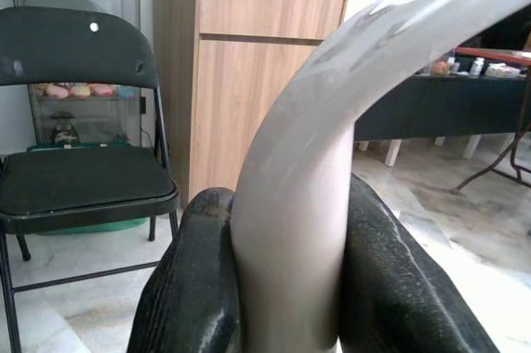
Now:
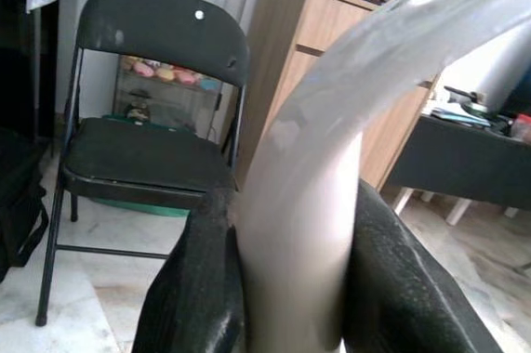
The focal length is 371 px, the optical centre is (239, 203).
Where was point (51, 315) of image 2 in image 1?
out of view
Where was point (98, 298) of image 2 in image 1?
[71, 328]
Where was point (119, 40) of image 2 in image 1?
[19, 70]
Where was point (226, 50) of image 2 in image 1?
[131, 56]
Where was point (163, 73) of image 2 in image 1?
[78, 91]
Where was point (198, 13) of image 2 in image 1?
[93, 25]
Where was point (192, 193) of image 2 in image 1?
[133, 202]
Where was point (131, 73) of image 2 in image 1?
[46, 98]
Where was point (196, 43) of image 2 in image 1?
[99, 55]
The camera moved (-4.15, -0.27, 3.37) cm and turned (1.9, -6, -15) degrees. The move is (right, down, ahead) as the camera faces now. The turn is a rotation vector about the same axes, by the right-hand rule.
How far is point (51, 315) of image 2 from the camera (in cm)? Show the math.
Same point in image 1: out of view, so can't triangulate
Depth by eye ≈ 87.7 cm
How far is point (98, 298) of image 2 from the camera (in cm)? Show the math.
Same point in image 1: (71, 328)
Lens distortion: small
Corrected for the turn = (71, 328) rotated by (-1.9, 6, 15) degrees = (87, 294)
Shift in x = 87 - 98 = -11 px
Pixels from centre = 87 - 239 = -152 px
Depth = (focal length * move right - pixels from centre * move ahead) / shift = (371 * (-4.15) - (-152) * 3.37) / (-11) = (-1539.65 - (-512.24)) / (-11) = -1027.41 / (-11) = 93.4 cm
